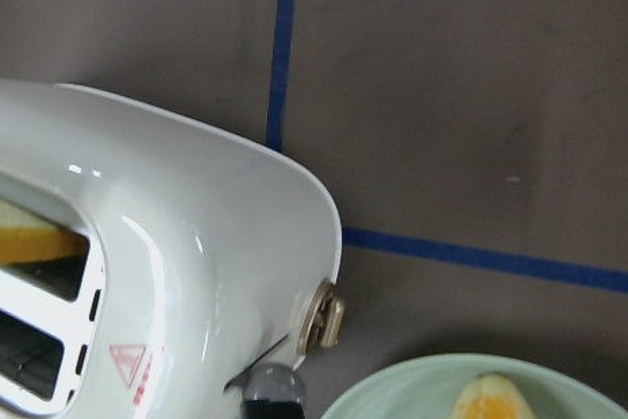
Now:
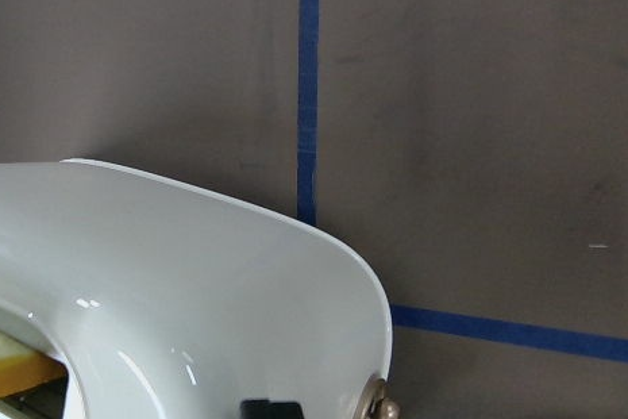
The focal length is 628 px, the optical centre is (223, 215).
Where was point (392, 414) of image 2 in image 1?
[339, 309]
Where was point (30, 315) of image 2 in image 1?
[60, 192]
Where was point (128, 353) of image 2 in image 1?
[148, 221]
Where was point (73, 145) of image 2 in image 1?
[58, 72]
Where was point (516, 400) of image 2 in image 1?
[438, 307]
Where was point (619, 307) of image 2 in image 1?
[525, 230]
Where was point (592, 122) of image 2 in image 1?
[517, 76]
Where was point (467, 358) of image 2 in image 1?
[401, 272]
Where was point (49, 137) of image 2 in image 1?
[34, 63]
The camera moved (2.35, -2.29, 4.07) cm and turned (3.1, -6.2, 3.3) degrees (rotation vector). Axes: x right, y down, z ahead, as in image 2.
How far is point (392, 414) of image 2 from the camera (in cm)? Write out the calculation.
Same point in image 1: (339, 309)
Lens distortion: small
Without the rotation = (339, 309) rotated by (-3.1, 6.2, -3.3) degrees = (419, 338)
Shift in y = 338 - 414 = -76 px
Pixels from centre = 338 - 215 = 123 px
Depth = (focal length * move down - pixels from centre * move ahead) / shift = (628 * (-2.29) - 123 * 4.07) / (-76) = (-1438.12 - 500.61) / (-76) = -1938.73 / (-76) = 25.5 cm
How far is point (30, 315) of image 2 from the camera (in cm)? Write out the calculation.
Same point in image 1: (60, 192)
Lens distortion: small
Without the rotation = (60, 192) rotated by (-3.1, 6.2, -3.3) degrees = (131, 233)
Shift in x = 131 - 30 = 101 px
Pixels from centre = 131 - 223 = -92 px
Depth = (focal length * move right - pixels from centre * move ahead) / shift = (628 * 2.35 - (-92) * 4.07) / 101 = (1475.8 - (-374.44)) / 101 = 1850.24 / 101 = 18.3 cm
